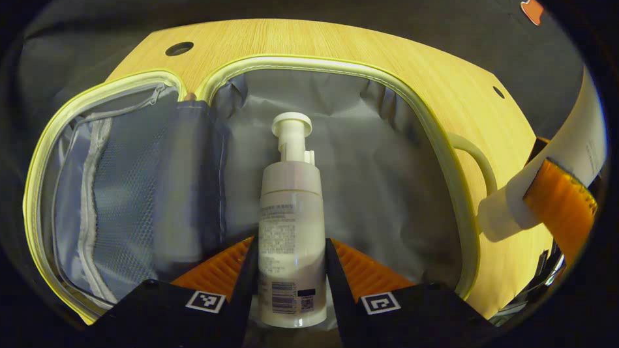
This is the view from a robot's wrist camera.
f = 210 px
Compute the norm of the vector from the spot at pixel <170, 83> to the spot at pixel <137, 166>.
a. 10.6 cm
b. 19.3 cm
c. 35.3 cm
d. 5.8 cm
a
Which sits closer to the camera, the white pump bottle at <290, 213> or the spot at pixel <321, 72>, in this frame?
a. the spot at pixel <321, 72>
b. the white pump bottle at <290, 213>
b
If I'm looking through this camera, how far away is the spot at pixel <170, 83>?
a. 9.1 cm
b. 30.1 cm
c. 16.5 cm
c
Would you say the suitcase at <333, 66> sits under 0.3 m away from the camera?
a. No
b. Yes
b
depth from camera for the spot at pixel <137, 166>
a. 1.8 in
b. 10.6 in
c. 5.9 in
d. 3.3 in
c
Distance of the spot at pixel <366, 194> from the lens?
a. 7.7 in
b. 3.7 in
a
